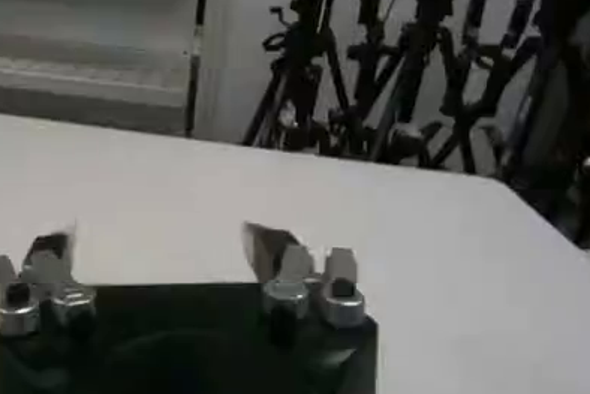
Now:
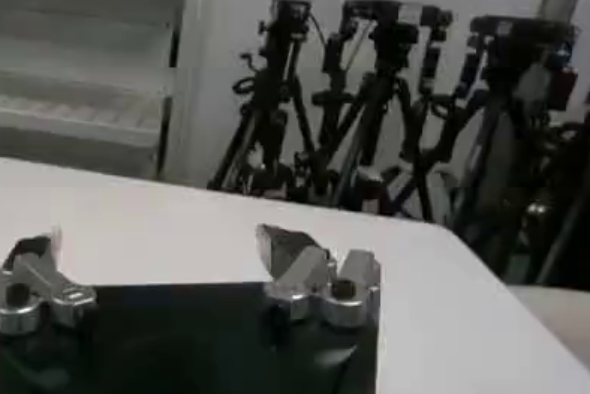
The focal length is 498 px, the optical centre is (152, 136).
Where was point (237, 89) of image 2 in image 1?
[267, 45]
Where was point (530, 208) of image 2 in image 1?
[587, 162]
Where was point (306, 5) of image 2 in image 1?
out of view
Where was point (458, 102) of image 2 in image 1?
[506, 52]
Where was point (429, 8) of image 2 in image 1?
out of view
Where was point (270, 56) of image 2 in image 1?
[302, 9]
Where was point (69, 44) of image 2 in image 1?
[93, 5]
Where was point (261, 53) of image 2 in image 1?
[292, 6]
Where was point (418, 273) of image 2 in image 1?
[470, 229]
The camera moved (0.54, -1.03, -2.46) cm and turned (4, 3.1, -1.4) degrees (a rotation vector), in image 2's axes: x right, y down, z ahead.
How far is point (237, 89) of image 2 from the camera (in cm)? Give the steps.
Same point in image 1: (267, 45)
Lens distortion: small
With the camera's turn undone = (267, 45) rotated by (-4, -3.1, 1.4) degrees = (240, 84)
Shift in y = 84 - 89 = -5 px, too small to triangulate
Estimated depth ≈ 138.8 cm
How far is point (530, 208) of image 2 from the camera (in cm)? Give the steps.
Same point in image 1: (587, 162)
Lens distortion: too large to triangulate
Estimated depth ≈ 105.6 cm
